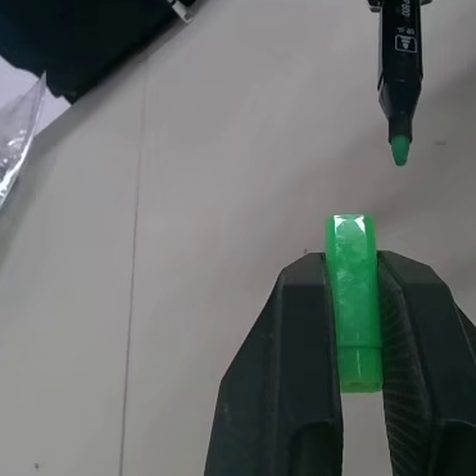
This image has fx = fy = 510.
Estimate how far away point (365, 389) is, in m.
0.086
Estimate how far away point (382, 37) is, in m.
0.135
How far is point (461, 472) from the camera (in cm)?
6.1
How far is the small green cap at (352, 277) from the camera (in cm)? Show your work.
Actual span ≈ 3.3 cm
Endpoints: (348, 215), (361, 391)
Apparent span = √((361 - 348)² + (391 - 215)²) = 176 px
Depth = focal length × actual span / apparent span = 510 × 3.3 / 176 = 9.6 cm
